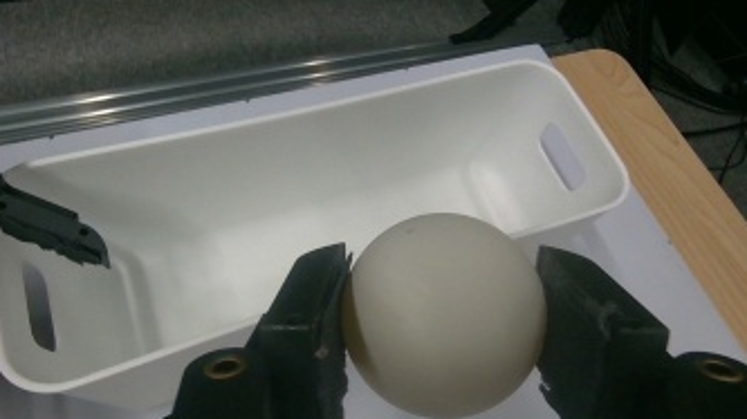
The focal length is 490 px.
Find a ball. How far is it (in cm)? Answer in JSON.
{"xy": [445, 317], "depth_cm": 8.3}
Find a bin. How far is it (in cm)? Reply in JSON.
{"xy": [288, 193], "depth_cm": 28.6}
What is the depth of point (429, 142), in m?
0.296
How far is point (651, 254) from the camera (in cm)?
33.9
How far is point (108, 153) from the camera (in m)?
0.207
